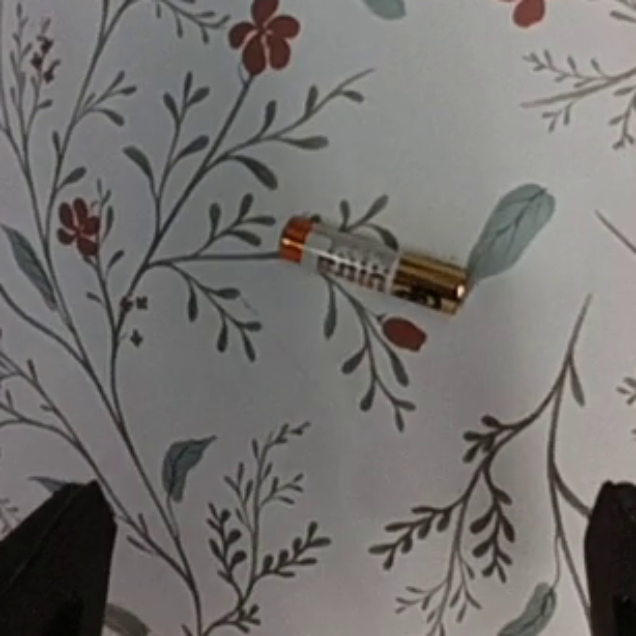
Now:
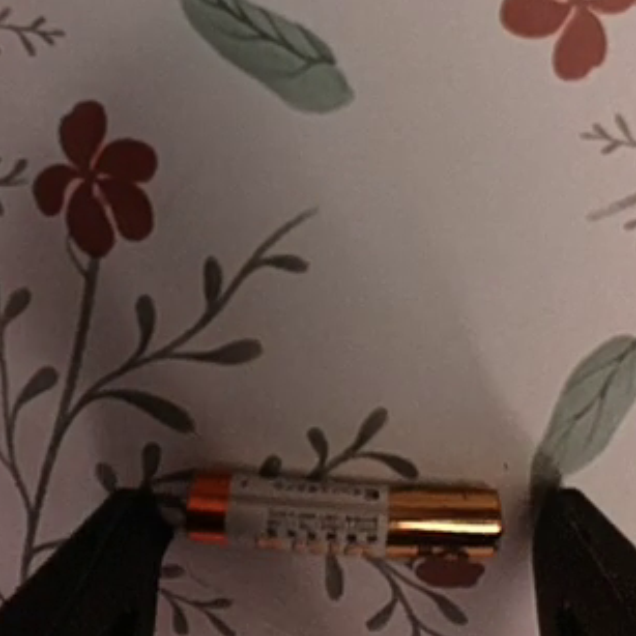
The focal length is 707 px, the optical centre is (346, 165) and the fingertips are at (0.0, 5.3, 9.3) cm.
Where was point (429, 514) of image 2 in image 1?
[422, 269]
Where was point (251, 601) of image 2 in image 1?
[273, 329]
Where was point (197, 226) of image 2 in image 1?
[311, 67]
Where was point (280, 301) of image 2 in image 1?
[344, 117]
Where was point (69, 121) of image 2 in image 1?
[259, 0]
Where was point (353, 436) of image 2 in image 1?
[366, 210]
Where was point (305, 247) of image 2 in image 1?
[365, 89]
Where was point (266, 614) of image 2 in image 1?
[280, 342]
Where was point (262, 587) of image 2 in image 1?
[284, 317]
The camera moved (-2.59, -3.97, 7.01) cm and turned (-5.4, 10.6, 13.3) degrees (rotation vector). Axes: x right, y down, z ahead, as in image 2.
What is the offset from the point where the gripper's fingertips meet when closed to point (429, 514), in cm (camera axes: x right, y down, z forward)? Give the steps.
Match in image 1: (422, 269)
Lens distortion: too large to triangulate
Estimated depth: about 9.0 cm
Right of the camera: about 1.2 cm
Down from the camera: about 4.9 cm
From the fingertips = (right, down, depth) - fingertips = (1.2, 4.9, 9.0) - (0.0, 5.3, 9.3) = (1.2, -0.4, -0.3) cm
Between the fingers? yes
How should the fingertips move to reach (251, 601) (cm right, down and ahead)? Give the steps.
Match in image 1: (273, 329)
Lens distortion: too large to triangulate
Estimated depth: about 9.9 cm
Right of the camera: about -1.5 cm
Down from the camera: about 7.1 cm
From the fingertips = (right, down, depth) - fingertips = (-1.5, 7.1, 9.9) - (0.0, 5.3, 9.3) = (-1.5, 1.8, 0.6) cm
Between the fingers? no
